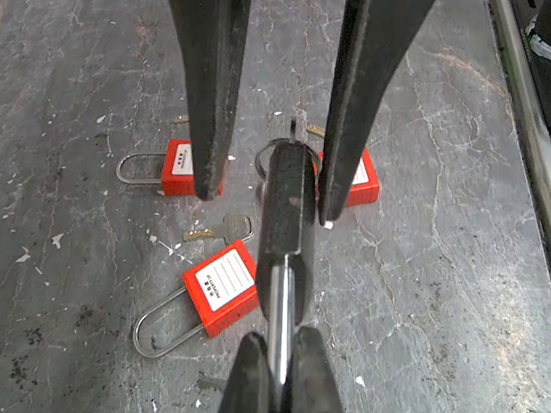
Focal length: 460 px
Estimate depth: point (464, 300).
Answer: 0.322 m
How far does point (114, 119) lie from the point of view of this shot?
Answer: 0.418 m
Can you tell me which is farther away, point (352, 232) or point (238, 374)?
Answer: Point (352, 232)
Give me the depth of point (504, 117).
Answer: 0.391 m
